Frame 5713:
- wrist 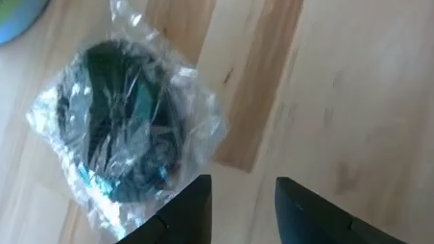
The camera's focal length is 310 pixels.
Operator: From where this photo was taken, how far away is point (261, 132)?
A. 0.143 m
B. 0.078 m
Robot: A. 0.143 m
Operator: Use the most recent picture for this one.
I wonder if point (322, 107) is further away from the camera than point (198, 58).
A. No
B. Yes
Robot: A. No
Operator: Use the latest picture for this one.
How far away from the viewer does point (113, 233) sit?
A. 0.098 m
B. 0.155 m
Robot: B. 0.155 m
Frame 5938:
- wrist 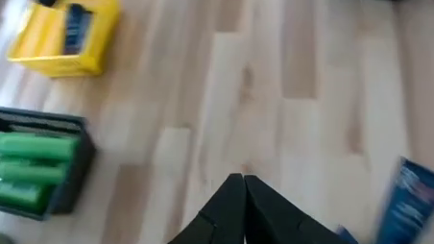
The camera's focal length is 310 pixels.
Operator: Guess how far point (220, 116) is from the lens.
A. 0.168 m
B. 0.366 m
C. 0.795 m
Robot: B. 0.366 m
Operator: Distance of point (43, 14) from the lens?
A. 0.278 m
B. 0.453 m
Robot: B. 0.453 m
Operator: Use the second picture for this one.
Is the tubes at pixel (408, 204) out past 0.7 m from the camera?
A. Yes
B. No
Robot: B. No
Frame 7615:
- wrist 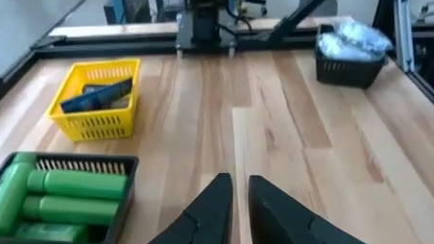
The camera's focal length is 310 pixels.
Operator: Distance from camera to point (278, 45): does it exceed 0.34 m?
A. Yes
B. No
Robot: A. Yes
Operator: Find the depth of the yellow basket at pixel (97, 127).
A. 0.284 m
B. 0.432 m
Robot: B. 0.432 m
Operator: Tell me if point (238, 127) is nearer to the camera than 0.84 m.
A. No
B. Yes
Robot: B. Yes
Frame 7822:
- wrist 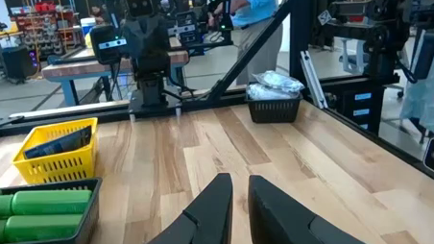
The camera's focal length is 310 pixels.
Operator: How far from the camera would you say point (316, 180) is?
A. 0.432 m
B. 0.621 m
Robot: A. 0.432 m
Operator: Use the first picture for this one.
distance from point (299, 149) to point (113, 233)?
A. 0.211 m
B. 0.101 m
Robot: B. 0.101 m
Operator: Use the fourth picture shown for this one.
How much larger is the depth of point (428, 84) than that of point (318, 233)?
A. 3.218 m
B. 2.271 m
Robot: B. 2.271 m
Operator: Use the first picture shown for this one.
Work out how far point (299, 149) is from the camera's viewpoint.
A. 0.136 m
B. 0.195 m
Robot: A. 0.136 m
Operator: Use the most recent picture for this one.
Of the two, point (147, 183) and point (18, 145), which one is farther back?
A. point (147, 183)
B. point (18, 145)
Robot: B. point (18, 145)
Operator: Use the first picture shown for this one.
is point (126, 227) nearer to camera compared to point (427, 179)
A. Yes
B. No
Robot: B. No
